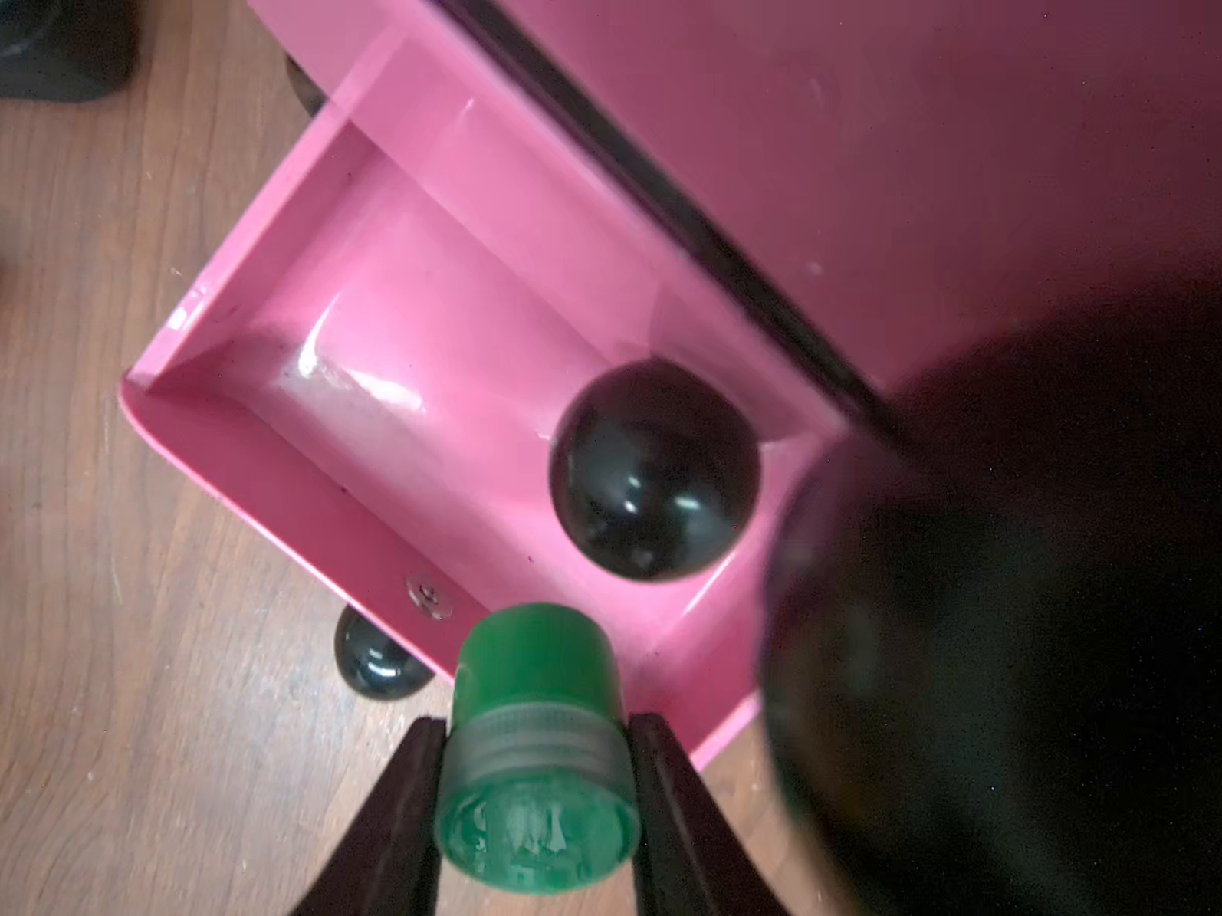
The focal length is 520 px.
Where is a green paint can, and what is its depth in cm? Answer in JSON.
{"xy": [522, 809], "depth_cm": 7.3}
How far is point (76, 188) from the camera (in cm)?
14.8
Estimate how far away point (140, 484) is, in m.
0.160
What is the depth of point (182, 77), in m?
0.147
